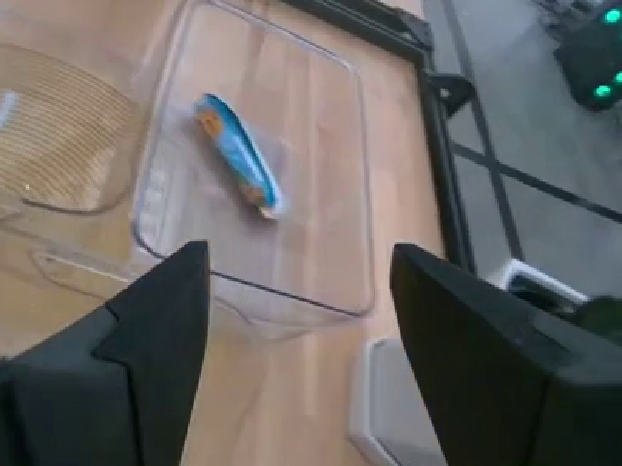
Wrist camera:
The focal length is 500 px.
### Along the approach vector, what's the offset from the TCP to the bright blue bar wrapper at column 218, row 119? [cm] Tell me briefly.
Estimated 32.7 centimeters.

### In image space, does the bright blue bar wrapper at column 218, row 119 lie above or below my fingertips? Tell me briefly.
In the frame, the bright blue bar wrapper at column 218, row 119 is above the fingertips.

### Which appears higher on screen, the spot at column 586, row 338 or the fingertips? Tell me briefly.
In the picture, the fingertips appear higher than the spot at column 586, row 338.

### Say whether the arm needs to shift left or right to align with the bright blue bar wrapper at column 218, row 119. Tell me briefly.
Going by the photo, left.

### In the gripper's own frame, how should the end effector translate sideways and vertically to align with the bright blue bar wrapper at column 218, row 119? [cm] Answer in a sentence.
Go 4.0 centimeters left and 3.5 centimeters down.

